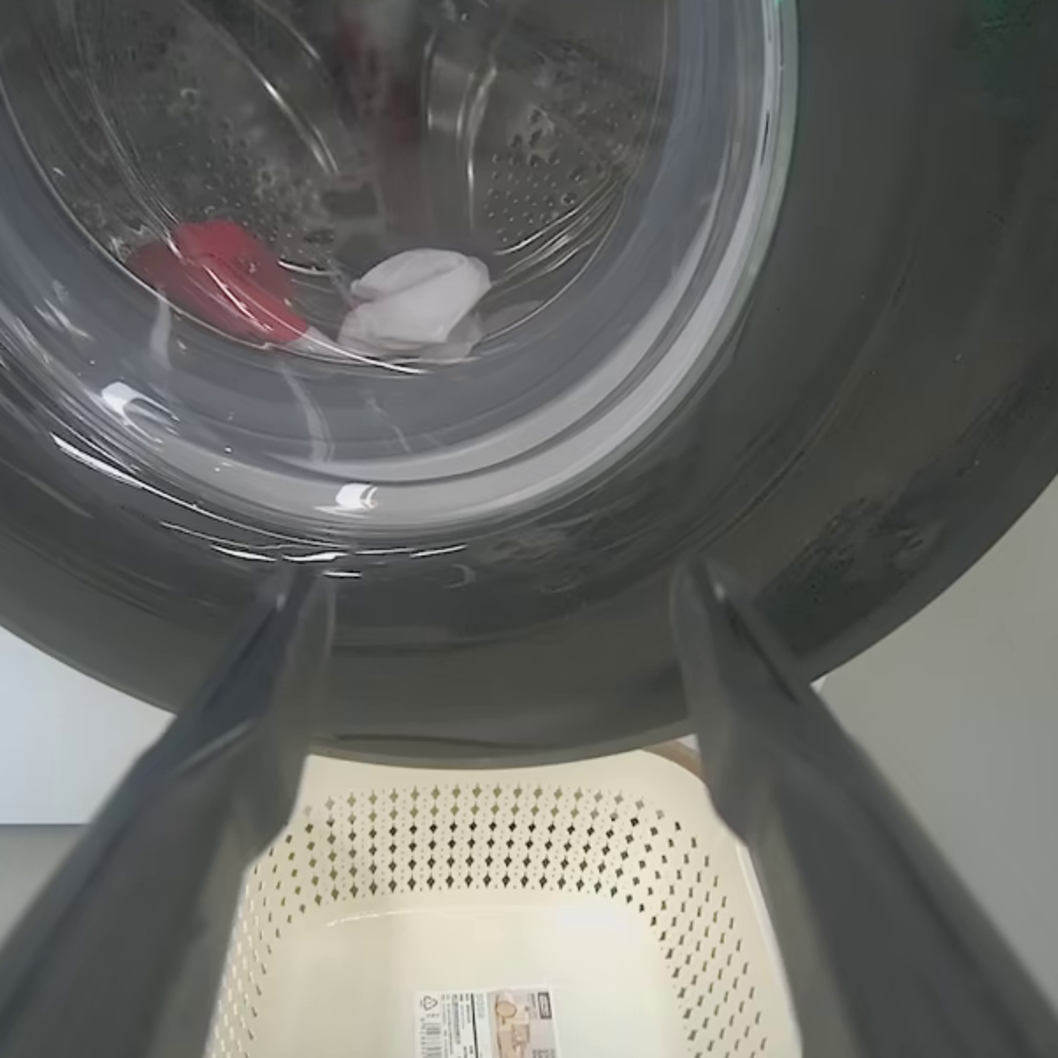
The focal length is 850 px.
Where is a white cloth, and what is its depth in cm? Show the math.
Position in the image: (420, 289)
Edge pixels: (408, 354), (423, 250)
Apparent size = sqrt((423 - 408)^2 + (354 - 250)^2) = 105 px
Actual size: about 5.8 cm
Distance = focal length * actual size / apparent size = 850 * 5.8 / 105 = 47.0 cm
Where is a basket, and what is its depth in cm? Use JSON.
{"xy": [498, 939], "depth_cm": 55.9}
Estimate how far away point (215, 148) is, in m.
0.42
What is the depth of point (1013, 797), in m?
0.70
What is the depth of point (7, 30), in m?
0.34
